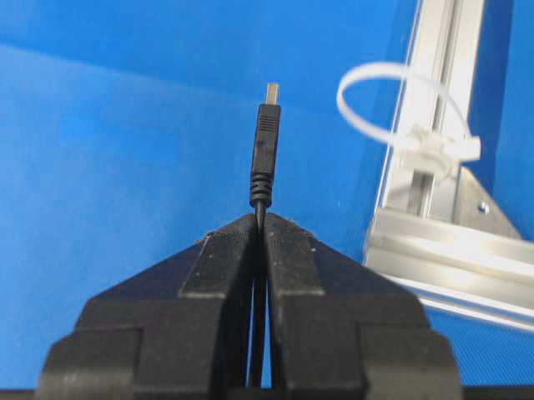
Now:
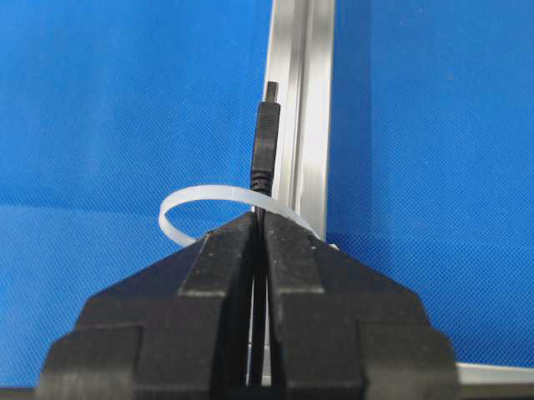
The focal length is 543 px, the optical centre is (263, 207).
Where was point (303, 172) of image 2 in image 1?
[448, 84]
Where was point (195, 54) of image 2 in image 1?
out of view
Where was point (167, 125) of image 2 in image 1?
[321, 37]
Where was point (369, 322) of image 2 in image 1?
on the gripper
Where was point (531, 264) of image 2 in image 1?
out of view
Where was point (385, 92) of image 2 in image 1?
[524, 34]
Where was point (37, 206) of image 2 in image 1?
[205, 88]
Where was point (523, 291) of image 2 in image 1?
out of view
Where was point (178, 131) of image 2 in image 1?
[331, 43]
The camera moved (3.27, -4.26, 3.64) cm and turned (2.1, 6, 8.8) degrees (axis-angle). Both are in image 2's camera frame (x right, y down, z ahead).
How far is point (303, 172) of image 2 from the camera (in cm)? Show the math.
Same point in image 1: (448, 84)
Lens distortion: small
Corrected for the turn = (448, 84) rotated by (-2.1, -6, -8.8) degrees = (367, 86)
Disparity in y = 86 - 172 = -86 px
Pixels from centre = 86 - 207 = -121 px
Depth = (focal length · move down - pixels from centre · move ahead) / disparity = (543 · (-4.26) - (-121) · 3.64) / (-86) = (-2313.18 - (-440.44)) / (-86) = -1872.74 / (-86) = 21.8 cm
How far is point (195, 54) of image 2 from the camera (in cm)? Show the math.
Same point in image 1: out of view, so can't triangulate
Estimated depth ≈ 27.5 cm
